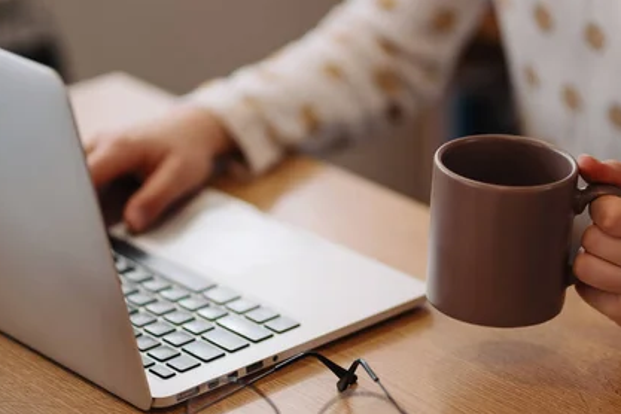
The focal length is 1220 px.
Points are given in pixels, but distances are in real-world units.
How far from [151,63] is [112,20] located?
0.42 feet

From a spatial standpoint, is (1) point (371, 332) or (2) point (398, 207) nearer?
(1) point (371, 332)

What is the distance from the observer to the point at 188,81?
88.1 inches

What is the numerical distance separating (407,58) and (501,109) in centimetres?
109

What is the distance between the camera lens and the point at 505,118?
7.73 feet

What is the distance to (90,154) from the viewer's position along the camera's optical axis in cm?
109

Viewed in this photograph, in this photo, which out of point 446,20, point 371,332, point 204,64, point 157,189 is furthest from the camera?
point 204,64

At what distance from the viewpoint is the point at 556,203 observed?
73cm

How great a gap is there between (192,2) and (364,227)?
48.5 inches

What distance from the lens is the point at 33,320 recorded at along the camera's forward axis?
82 cm

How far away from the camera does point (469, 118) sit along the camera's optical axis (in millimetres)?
2368

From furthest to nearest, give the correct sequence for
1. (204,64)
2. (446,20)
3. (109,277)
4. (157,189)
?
(204,64) > (446,20) > (157,189) > (109,277)

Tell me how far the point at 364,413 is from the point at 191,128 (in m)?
0.45

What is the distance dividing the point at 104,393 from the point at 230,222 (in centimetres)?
27

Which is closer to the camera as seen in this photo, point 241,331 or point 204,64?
point 241,331

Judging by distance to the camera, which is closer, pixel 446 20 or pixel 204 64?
pixel 446 20

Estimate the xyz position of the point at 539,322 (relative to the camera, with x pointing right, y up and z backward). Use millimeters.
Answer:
(148, -74, -778)

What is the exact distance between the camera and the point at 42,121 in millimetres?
684

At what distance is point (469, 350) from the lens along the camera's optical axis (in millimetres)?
832

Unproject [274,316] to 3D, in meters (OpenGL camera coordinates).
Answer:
(-0.03, -0.08, -0.86)

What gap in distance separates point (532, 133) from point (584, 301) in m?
0.48

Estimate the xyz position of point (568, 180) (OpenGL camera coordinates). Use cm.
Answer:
(16, 2, -73)

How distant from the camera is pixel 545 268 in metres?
0.76
